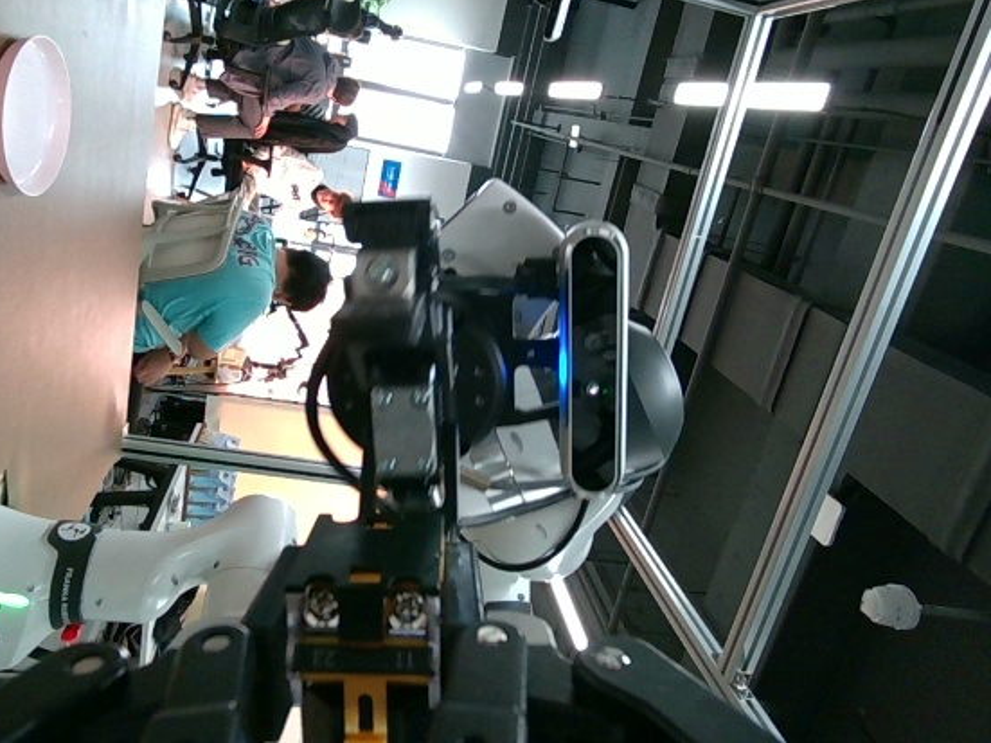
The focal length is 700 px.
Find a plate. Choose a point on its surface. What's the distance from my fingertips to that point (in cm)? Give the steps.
Where the fingertips would meet: pixel (377, 582), depth ≈ 16.4 cm
Plate: pixel (29, 103), depth ≈ 78.5 cm
Forward = object depth - fingertip depth = 78.5 - 16.4 = 62.1 cm
Right of the fingertips ≈ -43.5 cm
Down from the fingertips ≈ -30.7 cm
Distance = √(forward² + right² + down²) = √(62.1² + (-43.5)² + (-30.7)²) = 81.8 cm
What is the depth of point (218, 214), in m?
2.22
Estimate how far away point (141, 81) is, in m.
1.24
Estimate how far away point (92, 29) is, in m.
0.97
